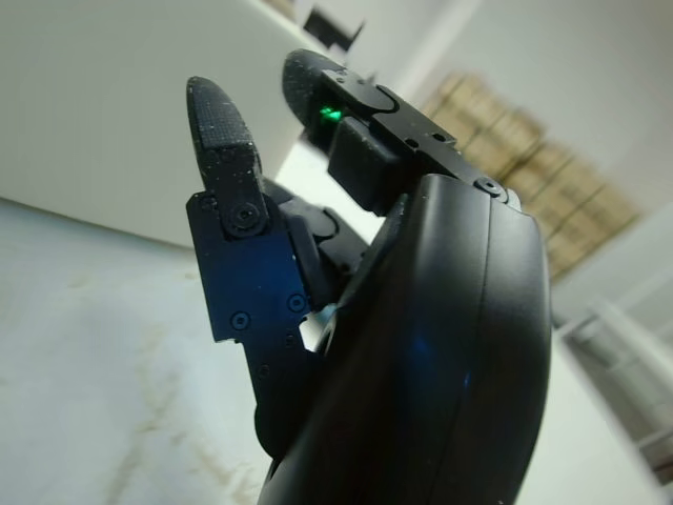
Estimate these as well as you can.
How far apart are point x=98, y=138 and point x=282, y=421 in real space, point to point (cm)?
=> roughly 18.1 cm
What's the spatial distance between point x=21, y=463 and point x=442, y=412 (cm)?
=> roughly 15.2 cm
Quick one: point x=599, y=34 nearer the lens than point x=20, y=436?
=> nope
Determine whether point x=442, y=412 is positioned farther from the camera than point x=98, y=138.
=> nope
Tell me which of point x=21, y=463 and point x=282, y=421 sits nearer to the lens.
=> point x=282, y=421
